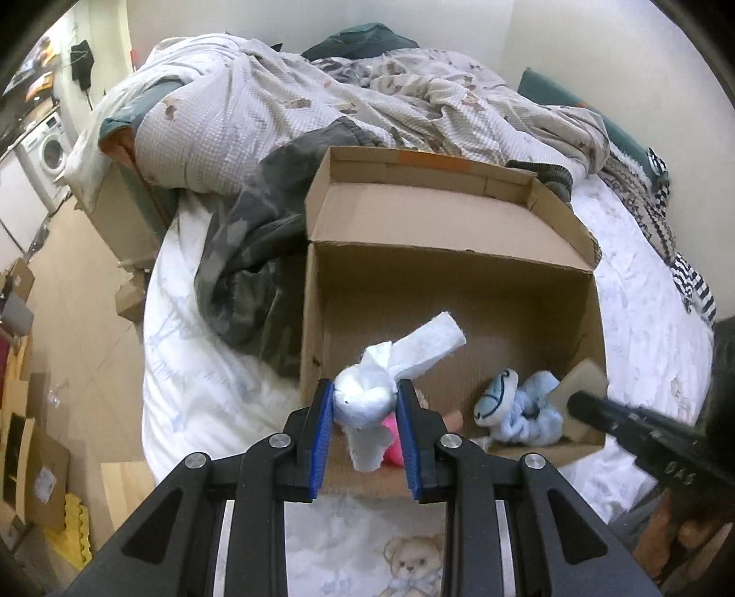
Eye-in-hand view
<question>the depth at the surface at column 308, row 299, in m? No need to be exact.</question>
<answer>0.19 m or so.</answer>
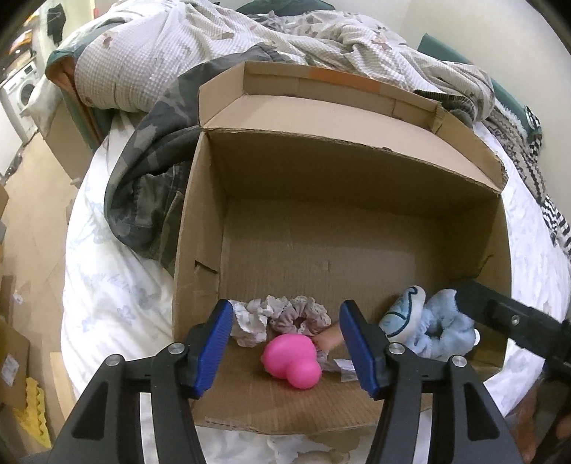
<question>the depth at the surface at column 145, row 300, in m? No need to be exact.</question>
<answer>0.19 m or so.</answer>
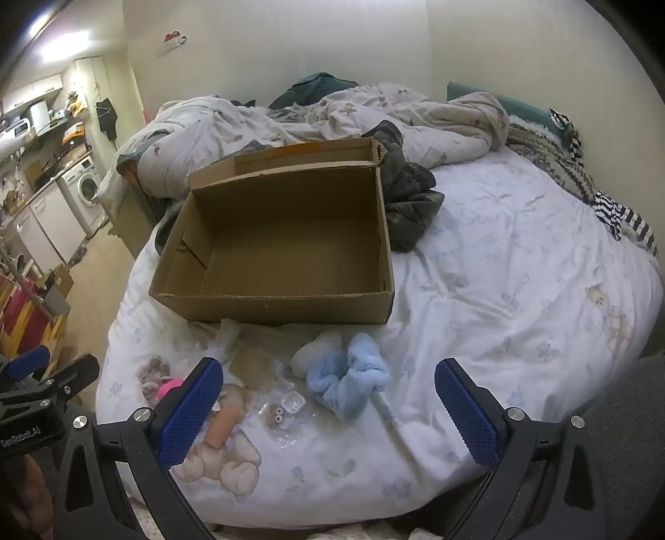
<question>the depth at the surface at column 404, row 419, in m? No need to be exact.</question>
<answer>0.22 m or so.</answer>
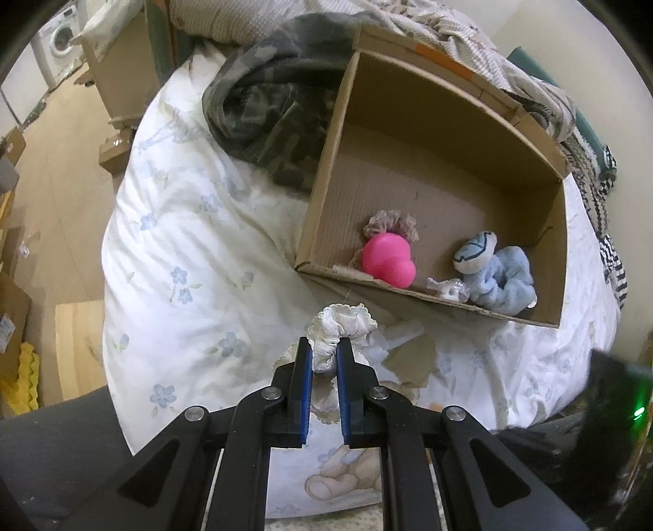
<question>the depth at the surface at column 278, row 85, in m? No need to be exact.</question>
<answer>0.20 m or so.</answer>
